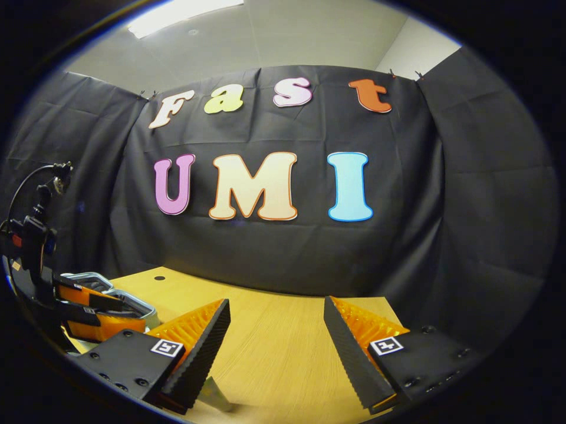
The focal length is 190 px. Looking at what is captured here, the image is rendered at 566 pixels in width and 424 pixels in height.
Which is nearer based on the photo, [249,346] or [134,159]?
[249,346]

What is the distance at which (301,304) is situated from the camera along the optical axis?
2.066 feet

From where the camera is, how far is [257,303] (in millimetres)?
622

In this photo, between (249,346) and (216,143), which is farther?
(216,143)

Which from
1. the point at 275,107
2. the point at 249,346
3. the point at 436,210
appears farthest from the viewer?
the point at 275,107

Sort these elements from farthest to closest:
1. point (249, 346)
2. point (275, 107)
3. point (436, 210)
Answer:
point (275, 107) → point (436, 210) → point (249, 346)

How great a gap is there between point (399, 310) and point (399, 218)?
1.671 feet

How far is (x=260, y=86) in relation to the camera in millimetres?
794

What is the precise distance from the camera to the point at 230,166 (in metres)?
0.76

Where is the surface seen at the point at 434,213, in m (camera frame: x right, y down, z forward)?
(0.674, 0.002, 0.640)

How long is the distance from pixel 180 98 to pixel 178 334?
1.35m

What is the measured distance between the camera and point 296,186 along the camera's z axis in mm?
724

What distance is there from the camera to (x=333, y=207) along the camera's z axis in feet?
2.30

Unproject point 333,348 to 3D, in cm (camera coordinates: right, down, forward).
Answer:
(13.8, 41.4, 36.5)

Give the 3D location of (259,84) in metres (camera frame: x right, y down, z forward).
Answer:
(-0.124, -0.785, 0.796)

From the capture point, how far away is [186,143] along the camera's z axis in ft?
2.65

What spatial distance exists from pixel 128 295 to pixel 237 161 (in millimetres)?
726

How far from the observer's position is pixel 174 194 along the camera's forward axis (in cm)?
78.8

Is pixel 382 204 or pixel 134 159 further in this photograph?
pixel 134 159

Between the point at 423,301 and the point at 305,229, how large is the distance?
2.436 feet

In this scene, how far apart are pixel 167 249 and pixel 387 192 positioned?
104.1 centimetres

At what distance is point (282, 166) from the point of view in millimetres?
739

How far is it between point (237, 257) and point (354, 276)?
19.19 inches
